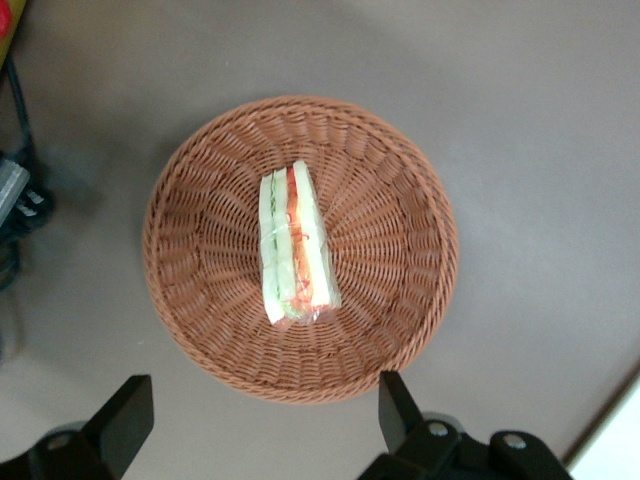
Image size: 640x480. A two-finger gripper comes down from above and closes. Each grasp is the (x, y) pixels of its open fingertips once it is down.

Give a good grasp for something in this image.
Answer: [[248, 274], [339, 251]]

